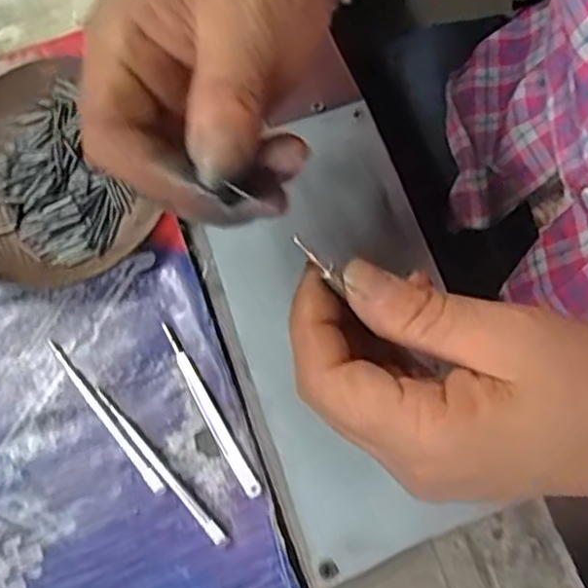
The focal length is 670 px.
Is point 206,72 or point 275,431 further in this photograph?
point 275,431

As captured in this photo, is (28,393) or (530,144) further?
(530,144)

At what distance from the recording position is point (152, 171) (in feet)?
0.676

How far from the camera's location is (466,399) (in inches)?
7.66

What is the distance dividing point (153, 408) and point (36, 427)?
0.052 metres

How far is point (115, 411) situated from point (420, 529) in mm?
138

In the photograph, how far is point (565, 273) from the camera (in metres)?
0.346

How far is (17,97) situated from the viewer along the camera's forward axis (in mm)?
333

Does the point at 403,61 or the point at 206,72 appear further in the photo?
the point at 403,61

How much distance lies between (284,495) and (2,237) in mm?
177

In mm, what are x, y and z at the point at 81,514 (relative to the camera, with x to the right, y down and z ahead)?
(-90, 93, 285)

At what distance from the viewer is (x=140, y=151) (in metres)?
0.206

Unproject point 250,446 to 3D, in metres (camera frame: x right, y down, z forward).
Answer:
(-0.019, 0.065, 0.288)

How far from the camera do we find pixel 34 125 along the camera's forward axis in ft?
1.093

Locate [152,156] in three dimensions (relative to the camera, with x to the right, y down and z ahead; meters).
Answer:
(-0.044, -0.042, 0.207)

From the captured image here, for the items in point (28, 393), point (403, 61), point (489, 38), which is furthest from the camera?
point (403, 61)

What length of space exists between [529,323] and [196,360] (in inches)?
6.06

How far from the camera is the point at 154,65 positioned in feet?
0.698

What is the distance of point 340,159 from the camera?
0.320 m

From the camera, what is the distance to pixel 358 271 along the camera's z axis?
0.217 m

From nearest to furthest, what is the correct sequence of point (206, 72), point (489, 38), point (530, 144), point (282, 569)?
point (206, 72), point (282, 569), point (530, 144), point (489, 38)

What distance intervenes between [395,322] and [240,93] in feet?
0.281

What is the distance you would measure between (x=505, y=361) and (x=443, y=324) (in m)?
0.022
